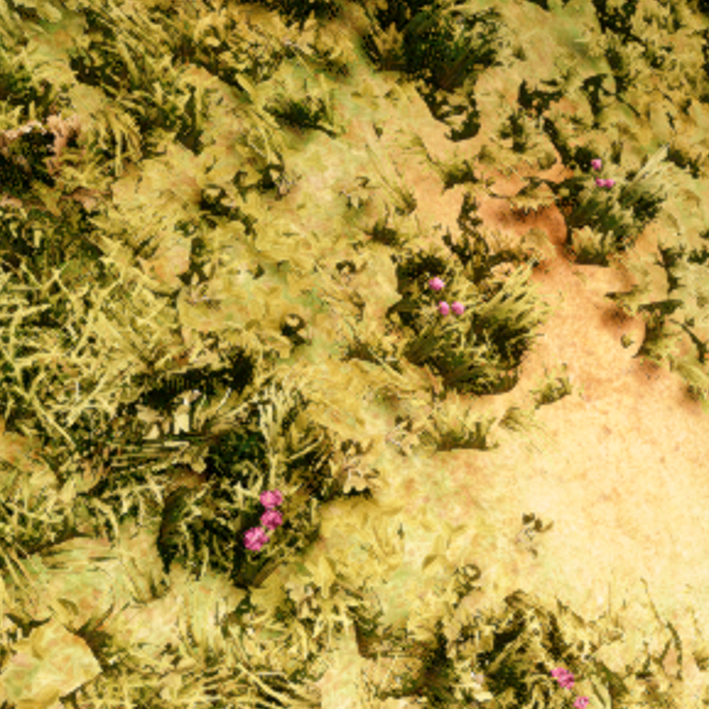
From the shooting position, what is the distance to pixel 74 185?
2784 mm

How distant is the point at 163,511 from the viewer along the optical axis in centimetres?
257

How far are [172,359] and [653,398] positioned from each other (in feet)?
6.73

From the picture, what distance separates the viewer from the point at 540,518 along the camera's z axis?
2956 mm

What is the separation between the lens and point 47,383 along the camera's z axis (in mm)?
2573

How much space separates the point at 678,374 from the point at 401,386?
1.44 meters

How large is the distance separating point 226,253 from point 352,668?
59.7 inches

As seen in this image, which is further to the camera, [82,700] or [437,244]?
[437,244]

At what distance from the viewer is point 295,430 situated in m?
2.71

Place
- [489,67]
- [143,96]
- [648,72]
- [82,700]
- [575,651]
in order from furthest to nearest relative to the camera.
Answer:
[648,72] > [489,67] > [143,96] > [575,651] > [82,700]

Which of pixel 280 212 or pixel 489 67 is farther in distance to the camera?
pixel 489 67

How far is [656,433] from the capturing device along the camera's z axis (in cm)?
332

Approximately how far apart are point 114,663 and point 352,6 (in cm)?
270

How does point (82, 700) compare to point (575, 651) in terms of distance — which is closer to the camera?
point (82, 700)

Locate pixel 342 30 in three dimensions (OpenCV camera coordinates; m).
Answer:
(-0.02, -1.31, 3.36)

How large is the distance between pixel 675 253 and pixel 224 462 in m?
2.44

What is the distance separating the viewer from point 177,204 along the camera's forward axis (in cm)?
289

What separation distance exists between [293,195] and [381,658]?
1.73m

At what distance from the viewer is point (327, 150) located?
3.21 metres

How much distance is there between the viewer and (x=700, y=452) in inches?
133

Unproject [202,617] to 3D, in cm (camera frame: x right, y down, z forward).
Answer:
(-46, 83, 254)

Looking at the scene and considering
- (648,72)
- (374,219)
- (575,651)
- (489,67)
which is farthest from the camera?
(648,72)

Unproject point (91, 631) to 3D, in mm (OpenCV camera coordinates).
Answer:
(-741, 817, 2397)
